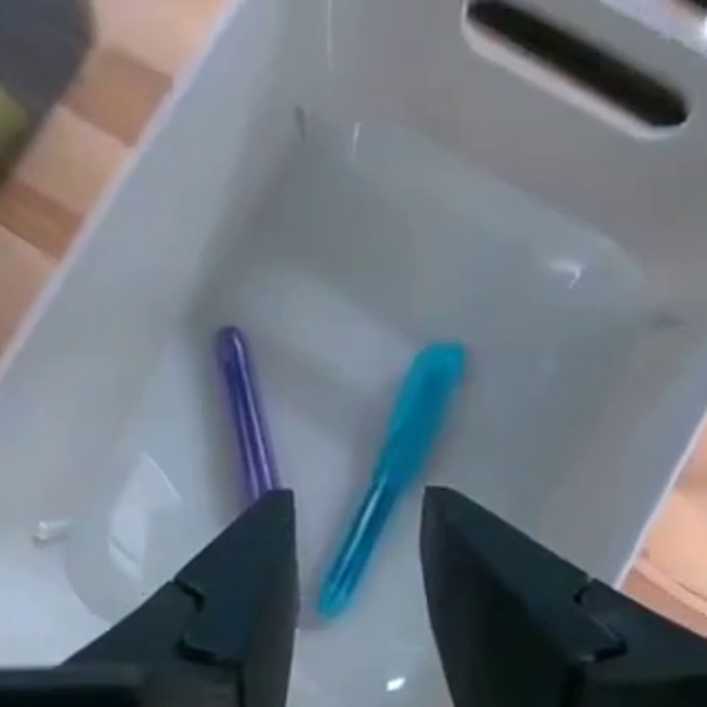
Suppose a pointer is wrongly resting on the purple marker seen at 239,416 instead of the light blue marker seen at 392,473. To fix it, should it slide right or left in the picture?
right
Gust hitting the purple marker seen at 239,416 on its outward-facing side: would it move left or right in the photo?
right
